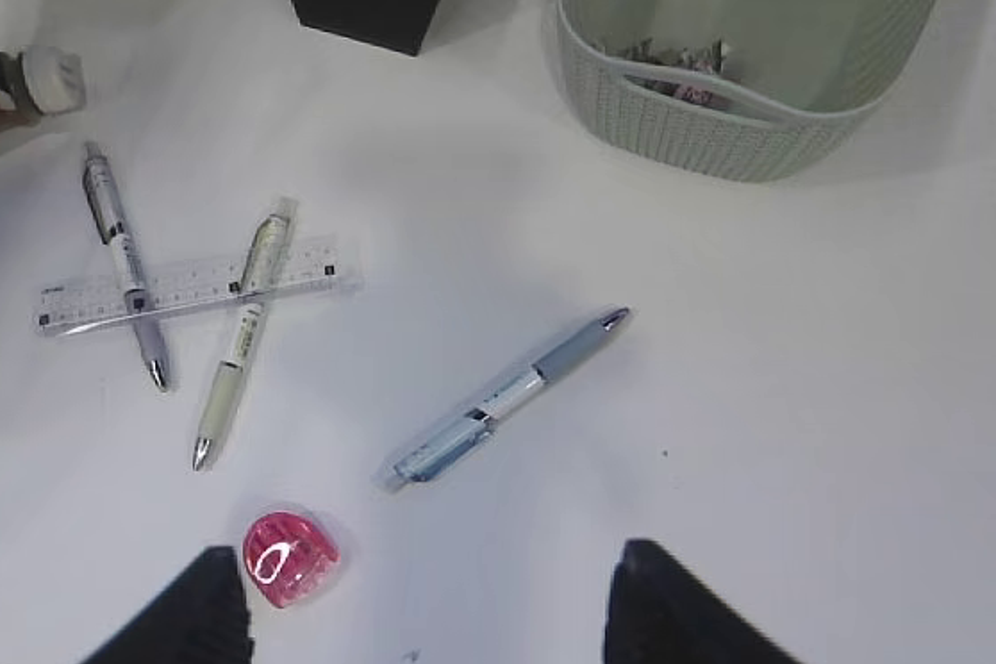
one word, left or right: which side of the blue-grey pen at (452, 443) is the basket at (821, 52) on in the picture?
Right
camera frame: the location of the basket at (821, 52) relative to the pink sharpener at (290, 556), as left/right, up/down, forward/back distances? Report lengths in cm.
26.7 cm right, 25.1 cm up, 4.9 cm forward
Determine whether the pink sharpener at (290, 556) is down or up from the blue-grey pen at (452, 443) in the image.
Down
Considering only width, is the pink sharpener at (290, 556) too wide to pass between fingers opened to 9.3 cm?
No
